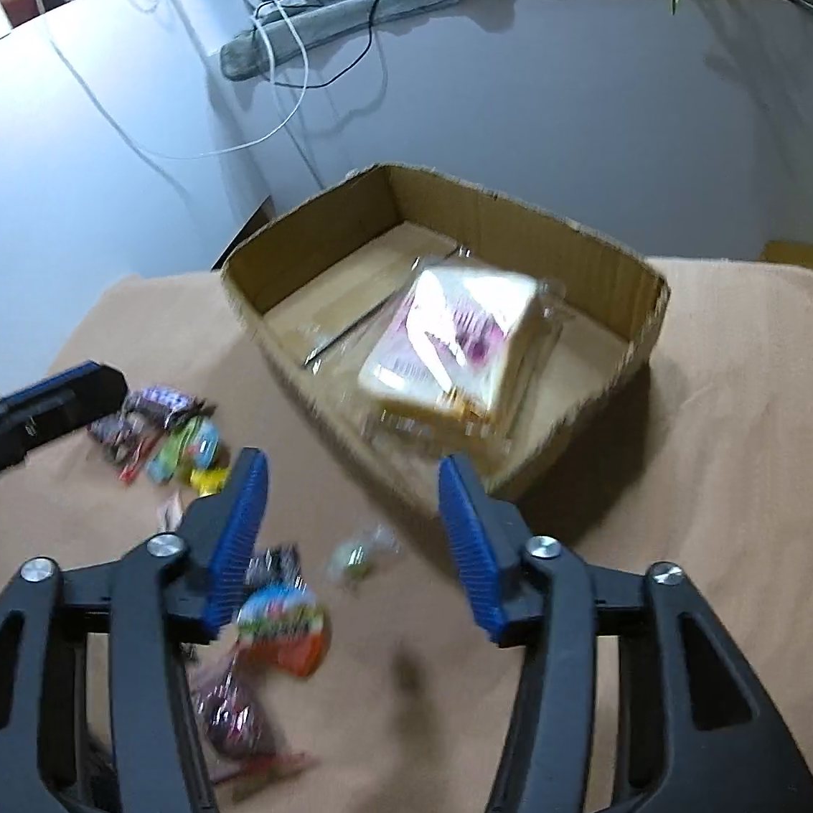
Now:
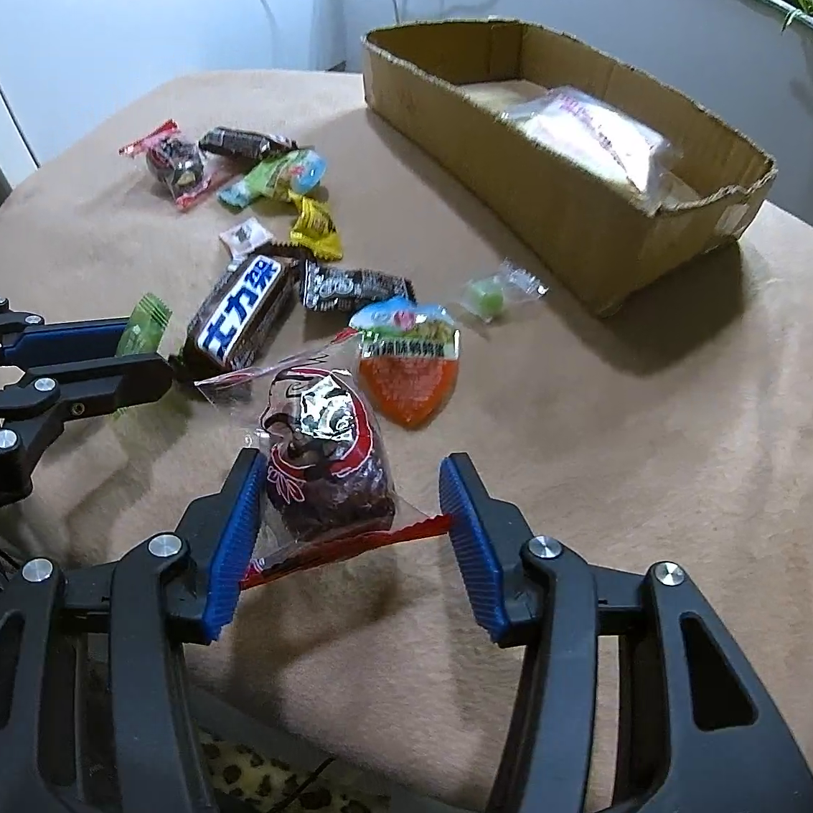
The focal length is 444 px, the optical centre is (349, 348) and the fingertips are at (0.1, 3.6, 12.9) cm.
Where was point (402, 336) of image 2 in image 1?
[274, 625]
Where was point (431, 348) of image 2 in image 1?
[299, 627]
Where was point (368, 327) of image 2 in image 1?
[249, 621]
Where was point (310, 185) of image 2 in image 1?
[206, 462]
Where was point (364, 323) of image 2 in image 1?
[247, 617]
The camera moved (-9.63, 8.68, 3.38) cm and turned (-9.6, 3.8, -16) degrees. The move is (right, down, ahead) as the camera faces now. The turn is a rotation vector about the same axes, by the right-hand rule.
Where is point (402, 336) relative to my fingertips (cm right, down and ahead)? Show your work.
Same point in image 1: (274, 625)
Lens distortion: too large to triangulate
Estimated depth: about 15.7 cm
Right of the camera = (x - centre x) * depth / focal length = (402 - 349) * 15.7 / 444 = 1.9 cm
Down from the camera = (y - centre y) * depth / focal length = (336 - 348) * 15.7 / 444 = -0.4 cm
From the fingertips = (right, down, depth) - fingertips = (1.9, -0.4, 15.7) - (0.1, 3.6, 12.9) = (1.8, -4.0, 2.8) cm
Is that point where the fingertips would close? no
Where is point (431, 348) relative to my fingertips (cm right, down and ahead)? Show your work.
Same point in image 1: (299, 627)
Lens distortion: too large to triangulate
Estimated depth: about 15.8 cm
Right of the camera = (x - centre x) * depth / focal length = (431 - 349) * 15.8 / 444 = 2.9 cm
Down from the camera = (y - centre y) * depth / focal length = (348 - 348) * 15.8 / 444 = 0.0 cm
From the fingertips = (right, down, depth) - fingertips = (2.9, 0.0, 15.8) - (0.1, 3.6, 12.9) = (2.8, -3.6, 2.9) cm
Is that point where the fingertips would close? no
